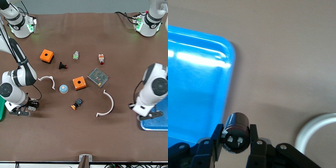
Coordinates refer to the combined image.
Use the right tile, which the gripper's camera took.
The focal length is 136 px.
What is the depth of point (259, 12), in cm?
27.5
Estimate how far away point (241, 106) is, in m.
0.297
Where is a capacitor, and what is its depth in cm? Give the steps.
Position in the image: (236, 123)
Opposite edges: (221, 133), (249, 132)
Apparent size = sqrt((249 - 221)^2 + (133 - 132)^2) = 28 px
Physical size ≈ 2.7 cm
Depth = focal length * physical size / apparent size = 136 * 2.7 / 28 = 13.1 cm
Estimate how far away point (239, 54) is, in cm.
28.5
